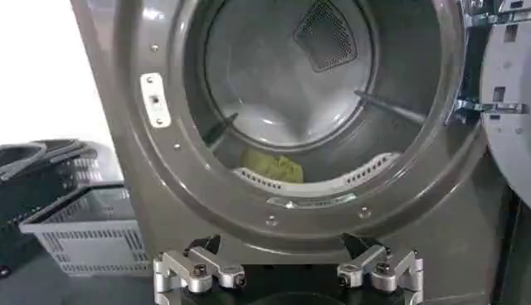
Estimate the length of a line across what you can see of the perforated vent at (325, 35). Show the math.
Real size ~ 2.0 cm
Edges: (303, 49), (346, 23)
Apparent size = sqrt((346 - 303)**2 + (49 - 23)**2) = 50 px
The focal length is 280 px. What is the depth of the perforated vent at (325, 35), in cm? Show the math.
Depth = focal length * real size / apparent size = 280 * 2.0 / 50 = 11.2 cm
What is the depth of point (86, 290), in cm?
8.9
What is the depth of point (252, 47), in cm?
11.7
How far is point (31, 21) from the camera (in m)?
0.12
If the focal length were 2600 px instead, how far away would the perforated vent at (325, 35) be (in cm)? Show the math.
Depth = focal length * real size / apparent size = 2600 * 2.0 / 50 = 104.0 cm
